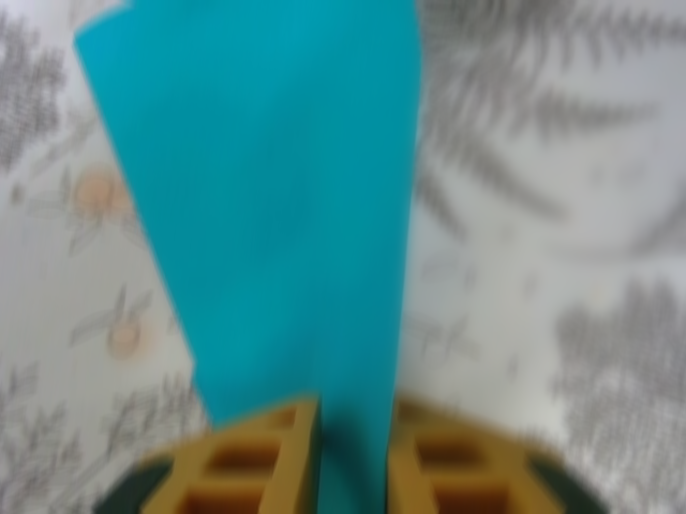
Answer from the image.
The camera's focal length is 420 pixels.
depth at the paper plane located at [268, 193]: 0.111 metres
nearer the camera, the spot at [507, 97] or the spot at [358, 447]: the spot at [358, 447]
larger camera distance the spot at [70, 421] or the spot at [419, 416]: the spot at [70, 421]
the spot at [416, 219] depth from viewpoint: 0.114 metres
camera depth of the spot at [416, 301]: 0.108 metres
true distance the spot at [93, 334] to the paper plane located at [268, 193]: 0.058 metres
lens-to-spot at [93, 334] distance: 0.108 metres
